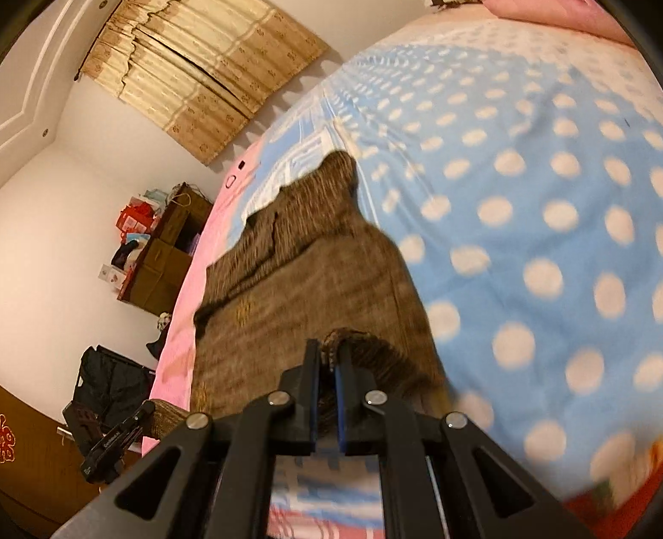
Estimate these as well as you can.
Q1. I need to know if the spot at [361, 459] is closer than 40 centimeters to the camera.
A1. Yes

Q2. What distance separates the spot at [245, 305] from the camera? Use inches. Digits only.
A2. 14.1

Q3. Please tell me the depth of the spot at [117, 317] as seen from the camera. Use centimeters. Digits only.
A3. 149.5

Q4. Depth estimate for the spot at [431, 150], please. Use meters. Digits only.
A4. 0.258

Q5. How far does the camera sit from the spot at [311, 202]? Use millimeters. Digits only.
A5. 363

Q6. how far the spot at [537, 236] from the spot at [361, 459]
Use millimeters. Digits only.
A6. 204

